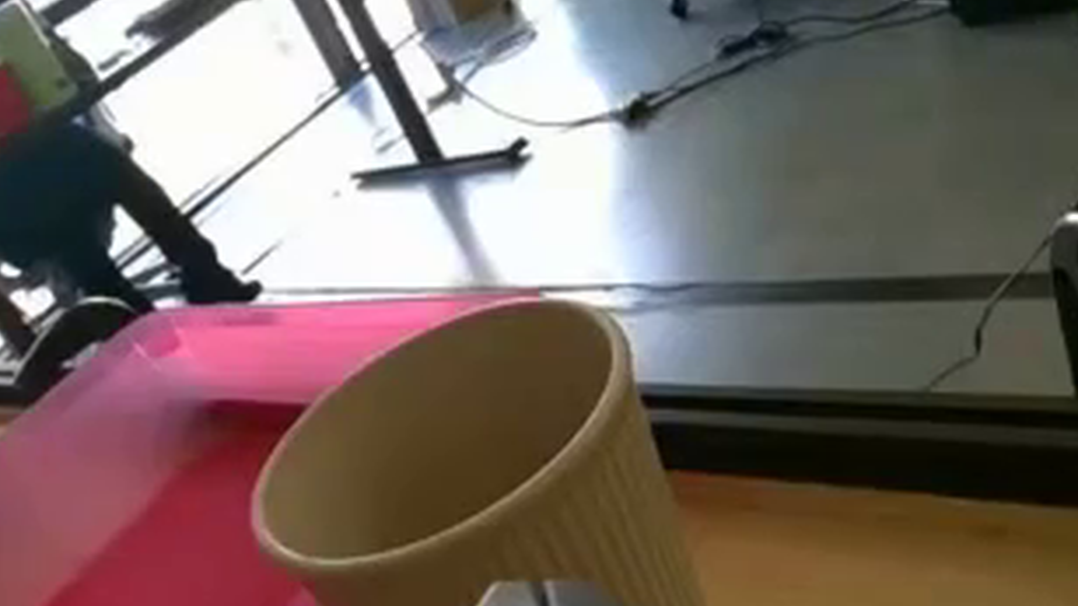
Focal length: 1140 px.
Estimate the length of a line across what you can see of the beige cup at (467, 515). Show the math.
True size: about 7.3 cm
Edge pixels: (284, 568), (657, 461)
Size in pixels = sqrt((657 - 284)^2 + (568 - 461)^2) = 388 px
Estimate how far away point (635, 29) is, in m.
3.693
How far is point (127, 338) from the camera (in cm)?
50.9
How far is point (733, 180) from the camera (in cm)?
252.5
